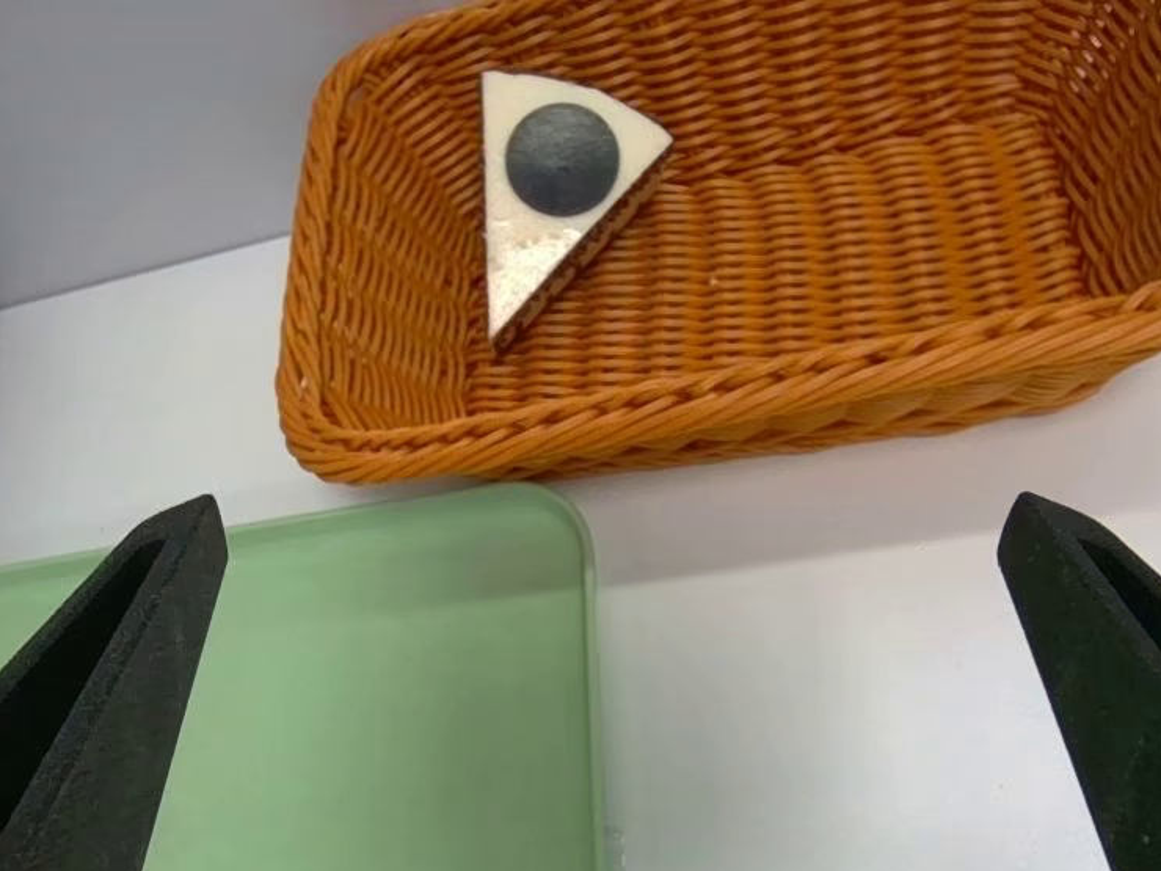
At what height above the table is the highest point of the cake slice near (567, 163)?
3.3 inches.
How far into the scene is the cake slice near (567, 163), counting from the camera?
14.1 inches.
